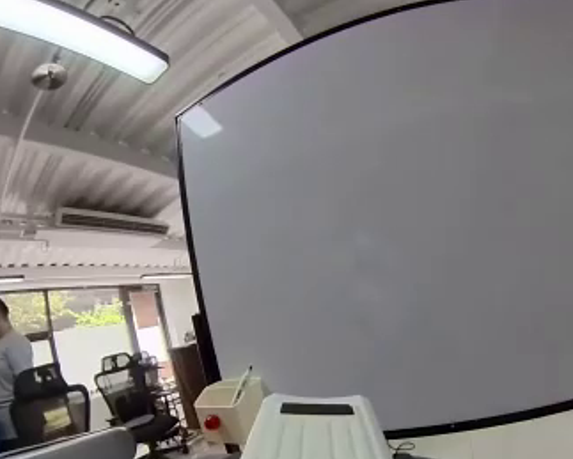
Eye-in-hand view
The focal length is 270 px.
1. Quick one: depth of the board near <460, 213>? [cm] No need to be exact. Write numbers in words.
thirty-nine centimetres
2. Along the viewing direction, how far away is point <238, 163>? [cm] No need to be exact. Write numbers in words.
sixty-one centimetres
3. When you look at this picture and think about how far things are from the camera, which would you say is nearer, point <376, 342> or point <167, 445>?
point <376, 342>
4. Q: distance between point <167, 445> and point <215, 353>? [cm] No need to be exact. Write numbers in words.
two hundred twenty-six centimetres
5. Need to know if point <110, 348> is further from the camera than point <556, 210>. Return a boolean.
true
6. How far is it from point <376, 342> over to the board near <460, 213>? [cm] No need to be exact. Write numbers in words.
twenty-six centimetres
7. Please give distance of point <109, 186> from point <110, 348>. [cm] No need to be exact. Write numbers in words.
two hundred seventy-three centimetres
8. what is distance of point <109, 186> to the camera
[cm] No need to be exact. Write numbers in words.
two hundred sixty-one centimetres
